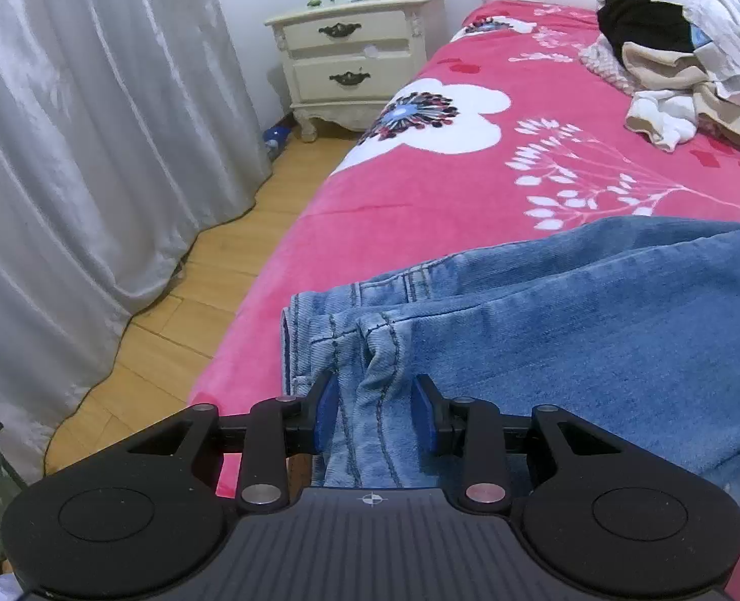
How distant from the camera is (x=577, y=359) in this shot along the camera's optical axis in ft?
0.44

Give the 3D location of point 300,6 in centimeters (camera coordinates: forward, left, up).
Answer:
(107.2, 25.9, 107.9)

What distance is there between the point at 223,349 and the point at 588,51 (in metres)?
0.73

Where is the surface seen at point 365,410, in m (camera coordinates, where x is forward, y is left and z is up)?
(0.137, 0.002, -0.041)

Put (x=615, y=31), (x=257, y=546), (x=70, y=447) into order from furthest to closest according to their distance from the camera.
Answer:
(x=70, y=447), (x=615, y=31), (x=257, y=546)

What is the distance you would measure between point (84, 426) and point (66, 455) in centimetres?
10.4

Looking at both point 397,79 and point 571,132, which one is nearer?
point 571,132

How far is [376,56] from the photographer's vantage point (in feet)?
3.42

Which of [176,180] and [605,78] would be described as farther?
[176,180]

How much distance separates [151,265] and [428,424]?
1.08 m

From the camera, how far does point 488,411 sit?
0.294ft

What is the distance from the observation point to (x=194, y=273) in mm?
1024

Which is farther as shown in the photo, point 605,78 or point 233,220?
point 233,220

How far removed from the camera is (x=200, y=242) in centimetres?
110.8

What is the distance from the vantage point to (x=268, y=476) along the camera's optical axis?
2.52 inches

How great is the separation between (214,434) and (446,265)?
0.13 meters

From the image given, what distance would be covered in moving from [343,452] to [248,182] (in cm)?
121.8

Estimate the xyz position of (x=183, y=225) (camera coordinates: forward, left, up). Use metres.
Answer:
(1.068, 0.582, 0.233)

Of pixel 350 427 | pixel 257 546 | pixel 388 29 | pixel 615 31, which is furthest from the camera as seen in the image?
pixel 388 29

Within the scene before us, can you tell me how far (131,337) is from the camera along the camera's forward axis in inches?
35.60

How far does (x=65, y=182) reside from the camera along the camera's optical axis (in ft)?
2.15

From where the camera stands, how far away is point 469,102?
1.278ft

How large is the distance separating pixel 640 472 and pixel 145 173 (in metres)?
1.15
